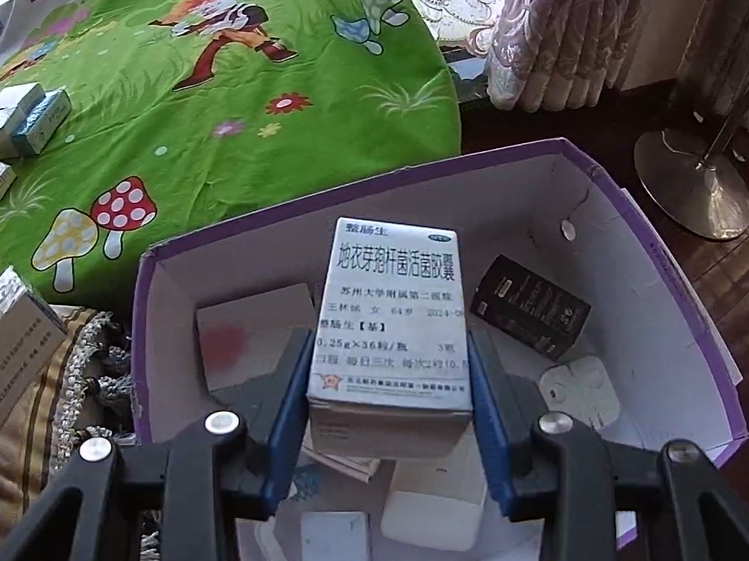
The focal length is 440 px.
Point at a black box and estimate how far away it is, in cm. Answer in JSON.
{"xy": [513, 297], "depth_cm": 30.4}
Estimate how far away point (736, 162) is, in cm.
120.9
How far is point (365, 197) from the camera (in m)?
0.28
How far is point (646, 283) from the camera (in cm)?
25.2
